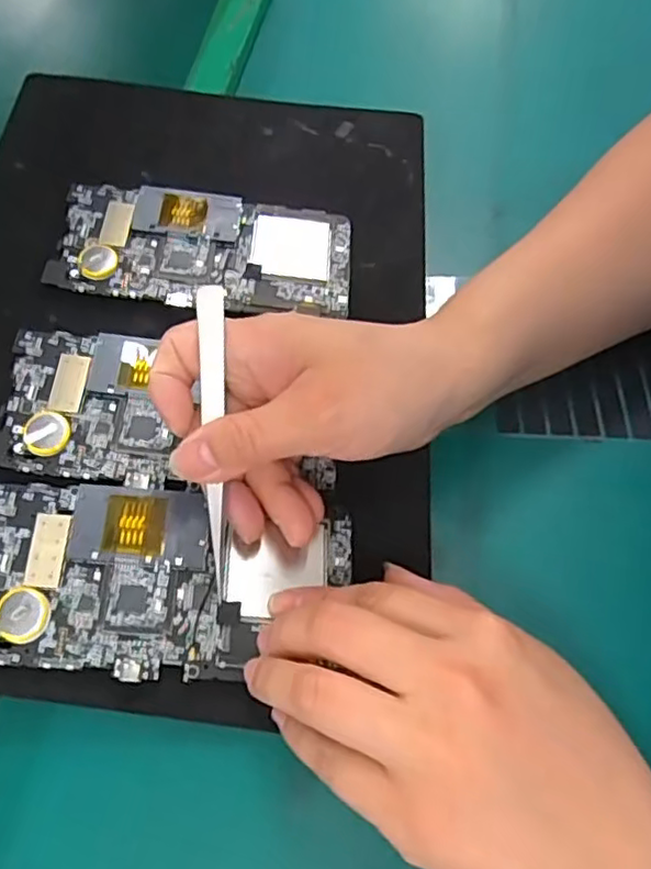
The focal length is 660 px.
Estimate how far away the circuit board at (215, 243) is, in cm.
34.9
